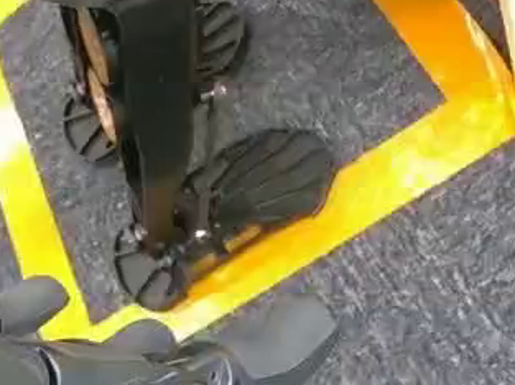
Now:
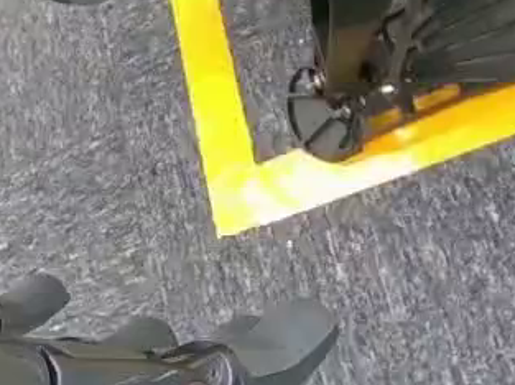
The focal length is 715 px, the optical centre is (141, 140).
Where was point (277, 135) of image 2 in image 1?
[108, 295]
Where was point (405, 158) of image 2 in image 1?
[225, 297]
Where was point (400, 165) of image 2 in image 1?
[222, 304]
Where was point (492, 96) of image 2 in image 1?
[288, 230]
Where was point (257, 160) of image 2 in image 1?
[92, 321]
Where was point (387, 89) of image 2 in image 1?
[200, 234]
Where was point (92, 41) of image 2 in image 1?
out of view
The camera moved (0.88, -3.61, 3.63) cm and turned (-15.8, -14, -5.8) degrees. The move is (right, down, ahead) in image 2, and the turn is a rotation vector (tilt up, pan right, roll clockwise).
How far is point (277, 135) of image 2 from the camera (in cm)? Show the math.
Same point in image 1: (108, 295)
Lens distortion: small
Corrected for the turn = (108, 295) rotated by (15.8, 14, 5.8) degrees = (279, 101)
Disparity in y = 101 − 135 = -34 px
Pixels from centre = 101 − 140 = -39 px
Depth = (focal length × move down − pixels from centre × move ahead) / disparity = (715 × (-3.61) − (-39) × 3.63) / (-34) = (-2581.15 − (-141.57)) / (-34) = -2439.58 / (-34) = 71.8 cm
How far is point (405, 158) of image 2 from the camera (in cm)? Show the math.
Same point in image 1: (225, 297)
Lens distortion: small
Corrected for the turn = (225, 297) rotated by (15.8, 14, 5.8) degrees = (400, 117)
Disparity in y = 117 − 158 = -41 px
Pixels from centre = 117 − 140 = -23 px
Depth = (focal length × move down − pixels from centre × move ahead) / disparity = (715 × (-3.61) − (-23) × 3.63) / (-41) = (-2581.15 − (-83.49)) / (-41) = -2497.66 / (-41) = 60.9 cm
